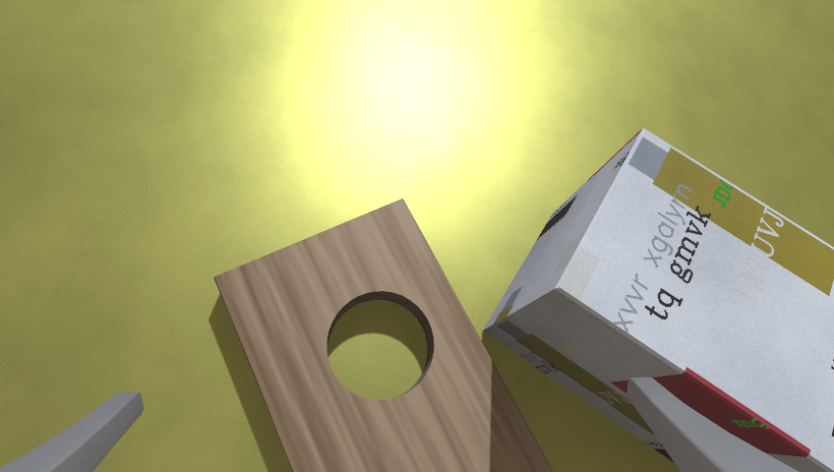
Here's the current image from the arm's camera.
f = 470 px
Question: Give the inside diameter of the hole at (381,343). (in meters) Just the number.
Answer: 0.039

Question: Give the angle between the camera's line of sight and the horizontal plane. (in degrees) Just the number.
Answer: 68

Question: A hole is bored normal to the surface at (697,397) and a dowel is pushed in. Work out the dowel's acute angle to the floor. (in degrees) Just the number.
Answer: 0

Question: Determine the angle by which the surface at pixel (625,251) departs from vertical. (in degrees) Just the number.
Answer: 90

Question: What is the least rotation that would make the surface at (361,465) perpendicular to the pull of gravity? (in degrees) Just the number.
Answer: 0

